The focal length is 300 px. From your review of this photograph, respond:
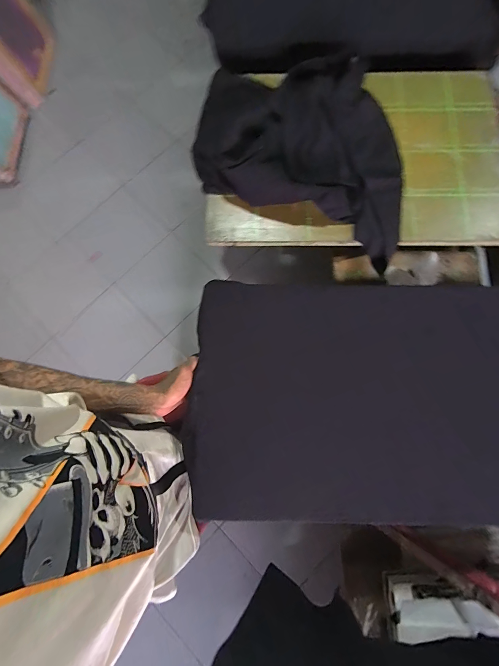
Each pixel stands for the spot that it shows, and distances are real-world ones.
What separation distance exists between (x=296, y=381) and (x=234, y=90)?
0.662m

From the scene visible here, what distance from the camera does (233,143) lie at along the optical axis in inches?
22.32

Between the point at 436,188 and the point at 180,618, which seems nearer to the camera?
the point at 436,188

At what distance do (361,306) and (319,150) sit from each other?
35.0cm

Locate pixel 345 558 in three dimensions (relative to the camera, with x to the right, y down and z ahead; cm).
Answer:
(33.0, 77.2, 103.2)

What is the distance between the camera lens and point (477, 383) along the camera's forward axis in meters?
0.606

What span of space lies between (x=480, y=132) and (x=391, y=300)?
1.196ft

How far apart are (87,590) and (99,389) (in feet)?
0.855

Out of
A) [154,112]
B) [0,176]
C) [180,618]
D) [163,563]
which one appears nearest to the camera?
[163,563]

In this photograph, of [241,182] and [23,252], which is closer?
[241,182]

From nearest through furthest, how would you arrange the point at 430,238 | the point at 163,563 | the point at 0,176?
the point at 163,563 < the point at 430,238 < the point at 0,176

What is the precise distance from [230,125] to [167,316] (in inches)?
49.17

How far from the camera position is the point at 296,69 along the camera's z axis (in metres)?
0.622

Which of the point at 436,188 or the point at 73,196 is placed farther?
the point at 73,196

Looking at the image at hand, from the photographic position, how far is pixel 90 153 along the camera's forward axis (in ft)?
5.332

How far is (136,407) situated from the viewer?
48.0cm

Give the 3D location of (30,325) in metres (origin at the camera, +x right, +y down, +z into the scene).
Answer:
(-1.178, -0.040, 1.622)

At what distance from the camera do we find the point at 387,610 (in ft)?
3.066

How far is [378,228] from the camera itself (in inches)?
22.65

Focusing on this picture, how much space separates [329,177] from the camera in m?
0.567

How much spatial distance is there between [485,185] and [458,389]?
1.323ft

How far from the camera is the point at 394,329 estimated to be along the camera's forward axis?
0.708 meters

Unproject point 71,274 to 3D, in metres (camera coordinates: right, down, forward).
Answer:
(-0.979, -0.319, 1.657)
